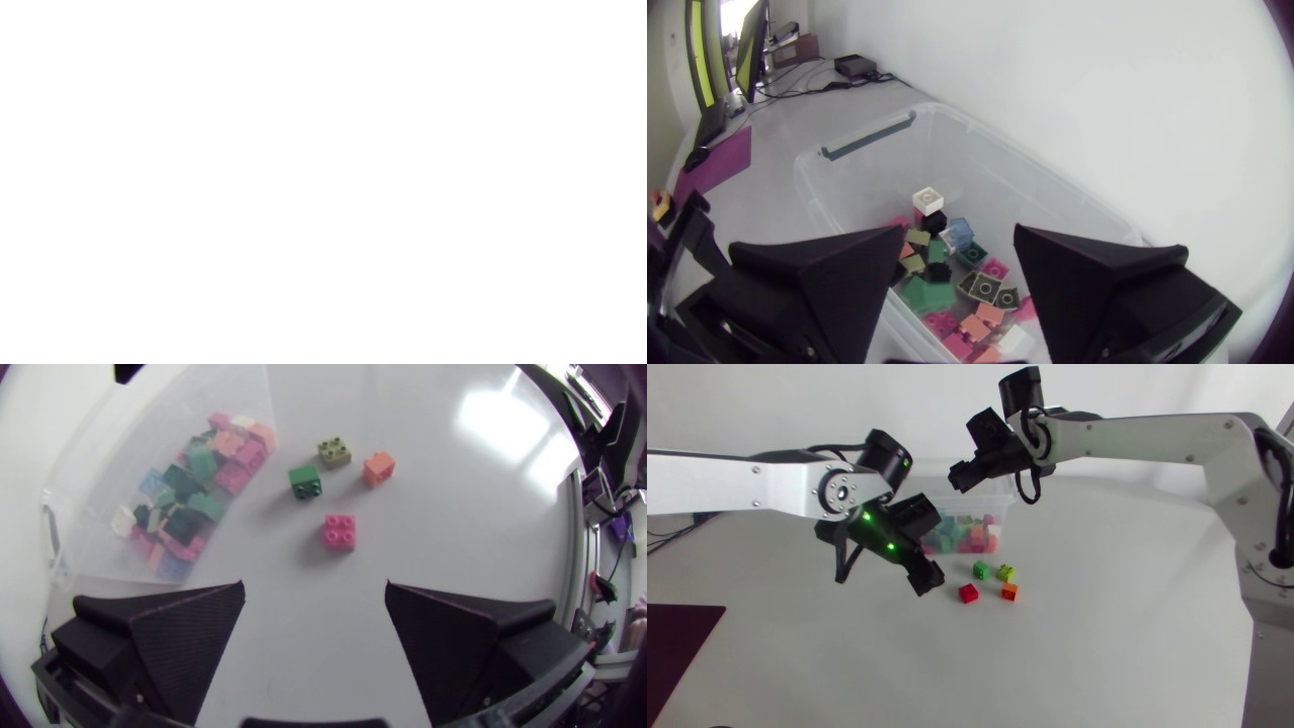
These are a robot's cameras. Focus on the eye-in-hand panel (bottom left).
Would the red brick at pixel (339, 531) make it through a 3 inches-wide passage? yes
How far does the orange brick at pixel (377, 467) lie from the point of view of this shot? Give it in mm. The depth is 233 millimetres.
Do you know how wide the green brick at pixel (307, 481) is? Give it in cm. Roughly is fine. About 3 centimetres across.
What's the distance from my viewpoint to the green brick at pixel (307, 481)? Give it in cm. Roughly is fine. Somewhere near 24 centimetres.
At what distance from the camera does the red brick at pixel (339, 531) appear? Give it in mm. Its depth is about 225 millimetres.
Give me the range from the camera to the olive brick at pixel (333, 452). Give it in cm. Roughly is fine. That's 26 centimetres.
